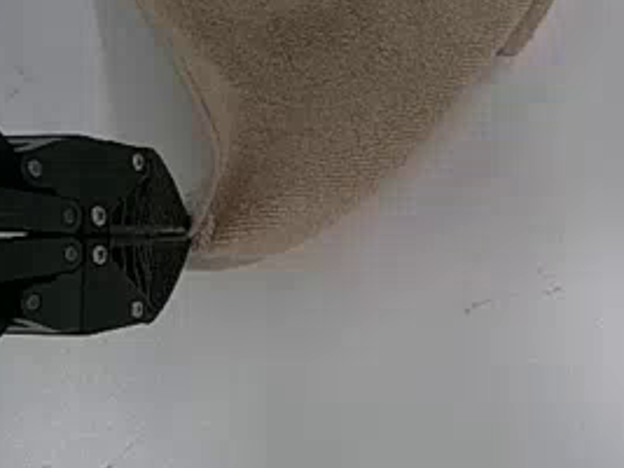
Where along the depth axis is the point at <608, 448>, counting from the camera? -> 26.6cm
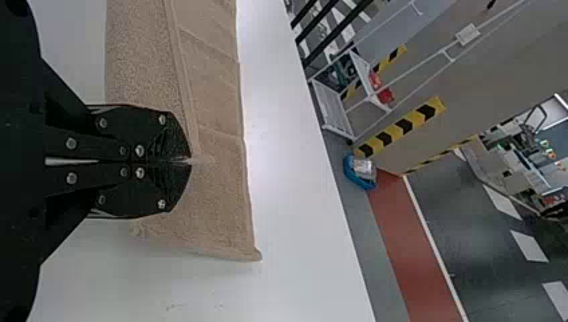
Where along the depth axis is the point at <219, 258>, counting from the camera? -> 33.4cm
